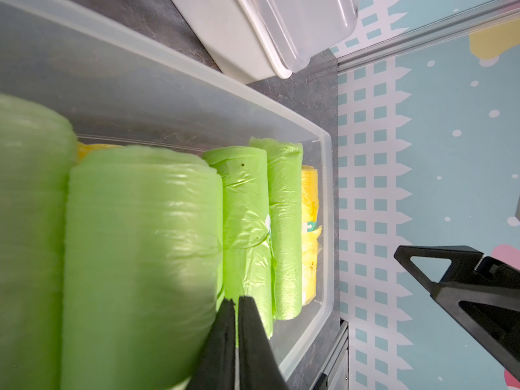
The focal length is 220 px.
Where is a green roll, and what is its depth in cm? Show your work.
Pixel: (285, 154)
Edge pixels: (275, 140), (299, 312)
Apparent size = sqrt((299 - 275)^2 + (312 - 140)^2) = 174 px
Real size ≈ 14.4 cm
Distance = focal length * real size / apparent size = 220 * 14.4 / 174 = 18.2 cm
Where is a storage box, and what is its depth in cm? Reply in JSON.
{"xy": [89, 48], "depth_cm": 8.0}
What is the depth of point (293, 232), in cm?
19.1
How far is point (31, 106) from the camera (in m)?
0.063
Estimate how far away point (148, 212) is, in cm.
6.5
